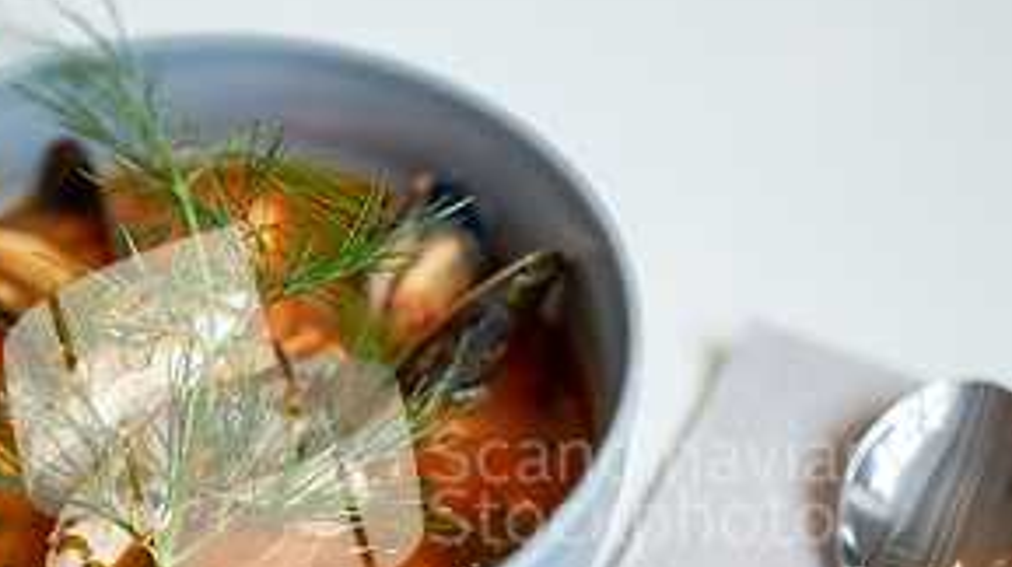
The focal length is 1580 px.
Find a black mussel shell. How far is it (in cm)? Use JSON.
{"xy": [481, 327], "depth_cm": 33.2}
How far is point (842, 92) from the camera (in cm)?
46.2
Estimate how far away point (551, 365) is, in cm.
34.3
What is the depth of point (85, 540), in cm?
30.4
